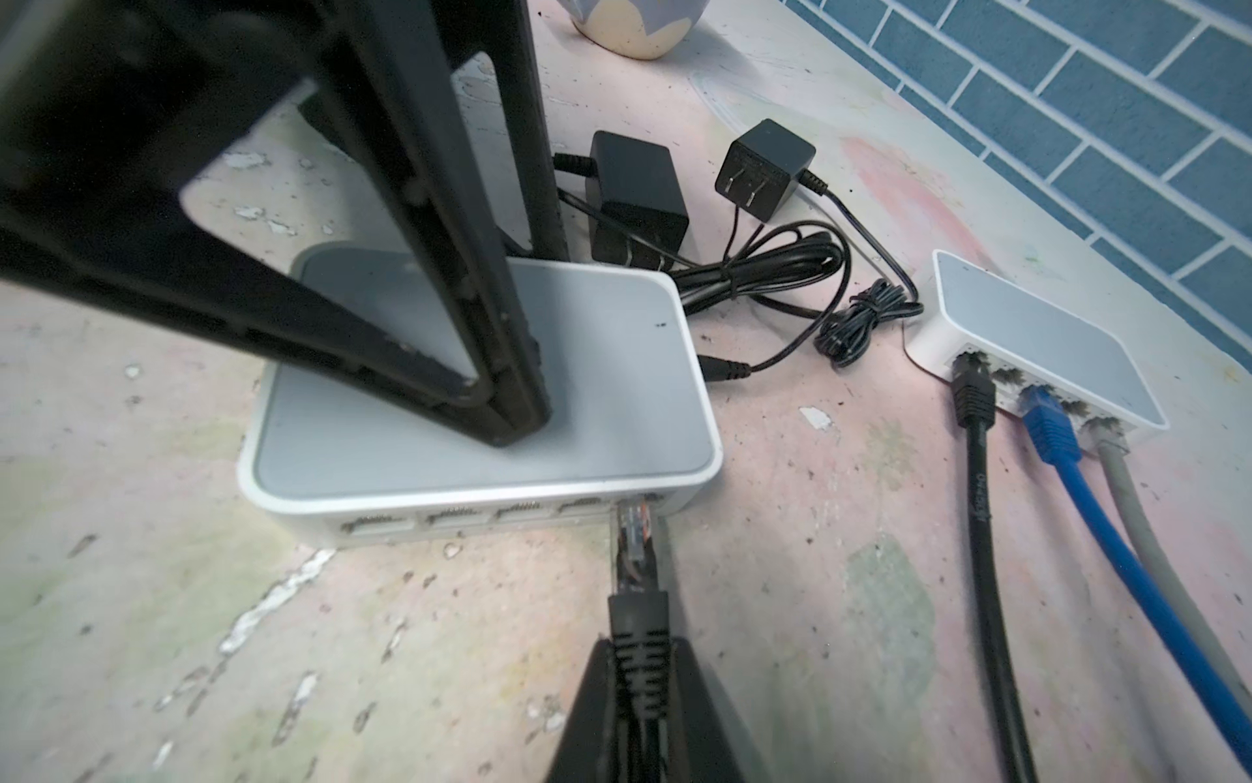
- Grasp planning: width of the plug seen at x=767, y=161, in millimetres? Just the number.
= 38
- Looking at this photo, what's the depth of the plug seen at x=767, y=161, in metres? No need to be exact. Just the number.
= 0.22
